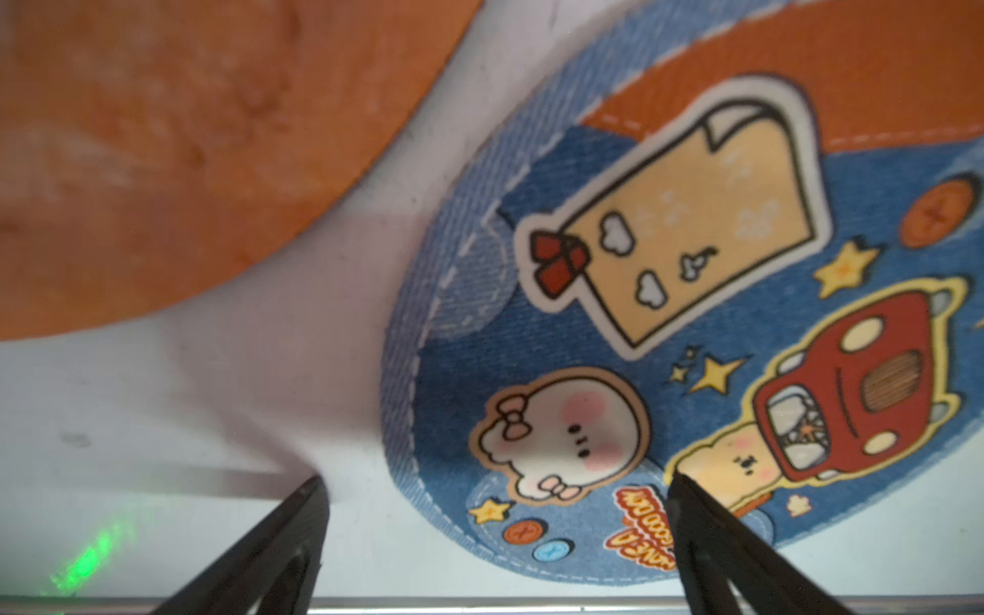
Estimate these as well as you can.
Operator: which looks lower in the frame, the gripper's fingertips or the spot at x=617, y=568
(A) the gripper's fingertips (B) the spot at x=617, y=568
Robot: (B)
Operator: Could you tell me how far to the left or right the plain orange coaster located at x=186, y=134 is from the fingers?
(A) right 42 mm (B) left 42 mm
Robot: (B)
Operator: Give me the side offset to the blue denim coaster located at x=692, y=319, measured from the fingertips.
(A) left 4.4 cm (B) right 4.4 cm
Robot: (B)
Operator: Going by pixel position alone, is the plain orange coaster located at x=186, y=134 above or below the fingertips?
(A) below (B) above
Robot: (B)
